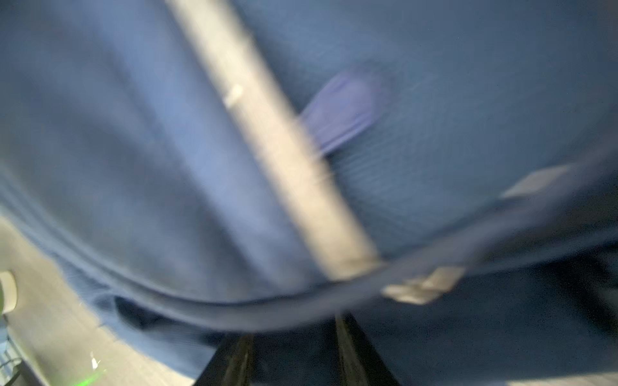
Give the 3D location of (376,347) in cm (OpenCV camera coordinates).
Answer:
(3.0, 5.7, 8.6)

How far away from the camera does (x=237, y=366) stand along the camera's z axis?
0.06 metres

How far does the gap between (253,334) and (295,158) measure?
60mm

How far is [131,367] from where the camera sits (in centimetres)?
23.9

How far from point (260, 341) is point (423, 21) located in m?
0.10

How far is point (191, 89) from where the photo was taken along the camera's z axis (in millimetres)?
54

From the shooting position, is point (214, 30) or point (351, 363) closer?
point (214, 30)

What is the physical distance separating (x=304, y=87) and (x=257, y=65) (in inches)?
0.48

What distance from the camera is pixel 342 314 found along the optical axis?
0.08 metres

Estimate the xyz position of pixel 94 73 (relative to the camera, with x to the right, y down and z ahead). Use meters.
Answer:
(-0.054, -0.029, 0.056)

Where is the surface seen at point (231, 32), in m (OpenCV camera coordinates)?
(-0.017, -0.036, 0.051)

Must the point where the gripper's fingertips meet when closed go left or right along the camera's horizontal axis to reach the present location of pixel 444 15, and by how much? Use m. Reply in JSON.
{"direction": "right", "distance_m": 0.031}

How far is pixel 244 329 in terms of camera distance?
75 millimetres

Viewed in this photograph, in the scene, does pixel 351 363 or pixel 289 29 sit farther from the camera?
pixel 351 363

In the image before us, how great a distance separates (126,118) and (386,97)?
6.7 centimetres

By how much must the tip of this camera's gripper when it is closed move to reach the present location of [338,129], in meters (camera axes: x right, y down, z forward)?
(0.009, -0.065, -0.042)

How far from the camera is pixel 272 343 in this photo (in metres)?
0.08

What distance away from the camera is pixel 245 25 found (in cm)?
5.1

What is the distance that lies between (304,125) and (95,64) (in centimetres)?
5.7

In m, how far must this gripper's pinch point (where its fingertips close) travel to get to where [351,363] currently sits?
0.03

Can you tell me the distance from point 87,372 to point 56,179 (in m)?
0.38

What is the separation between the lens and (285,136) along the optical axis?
55 mm

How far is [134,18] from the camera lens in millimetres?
53
